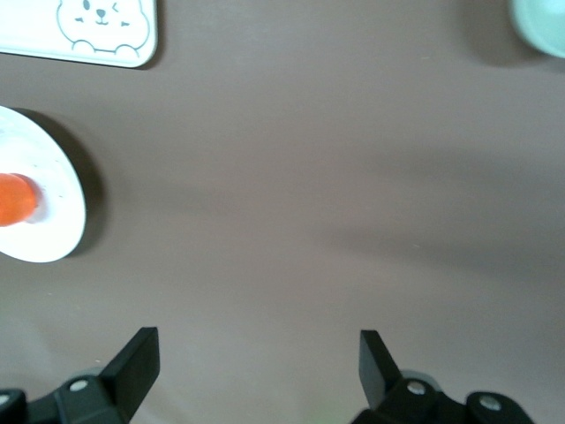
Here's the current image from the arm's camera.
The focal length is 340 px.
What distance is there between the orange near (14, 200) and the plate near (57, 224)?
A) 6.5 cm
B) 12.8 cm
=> A)
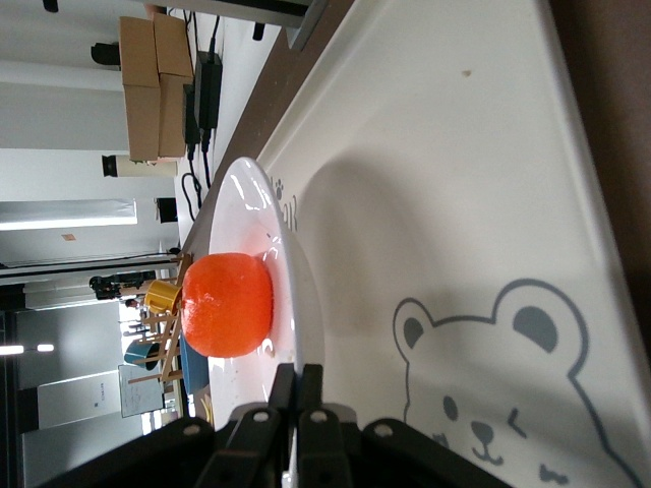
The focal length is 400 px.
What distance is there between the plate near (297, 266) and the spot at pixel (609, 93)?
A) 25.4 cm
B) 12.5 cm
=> B)
